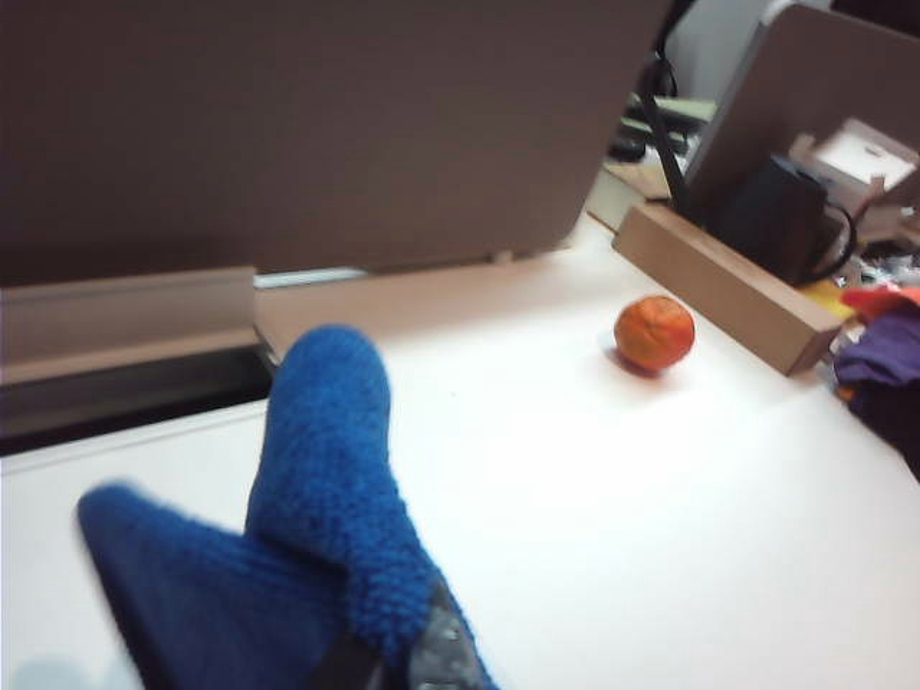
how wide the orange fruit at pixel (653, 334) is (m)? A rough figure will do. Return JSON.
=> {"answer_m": 0.08}
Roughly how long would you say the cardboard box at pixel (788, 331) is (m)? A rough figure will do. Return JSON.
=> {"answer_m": 0.29}
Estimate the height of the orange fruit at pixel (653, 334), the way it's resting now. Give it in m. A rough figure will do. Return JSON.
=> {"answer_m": 0.07}
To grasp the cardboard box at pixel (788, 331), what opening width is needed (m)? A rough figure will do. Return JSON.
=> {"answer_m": 0.08}
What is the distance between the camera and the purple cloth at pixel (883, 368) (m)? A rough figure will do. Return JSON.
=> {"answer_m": 0.68}
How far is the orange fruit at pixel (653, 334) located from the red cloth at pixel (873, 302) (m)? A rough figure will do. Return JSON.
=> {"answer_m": 0.33}
